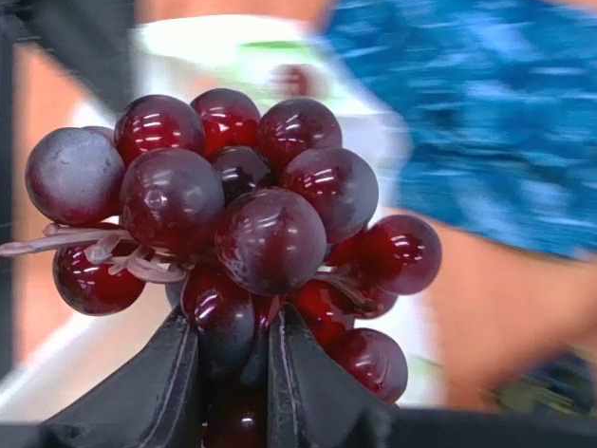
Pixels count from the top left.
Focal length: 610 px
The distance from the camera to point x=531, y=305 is 23.8 inches.
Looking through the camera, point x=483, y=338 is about 23.0 inches away.
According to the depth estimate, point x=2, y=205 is 21.5 inches from the camera.
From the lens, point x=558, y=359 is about 20.7 inches away.
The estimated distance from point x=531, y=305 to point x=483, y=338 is 2.4 inches.
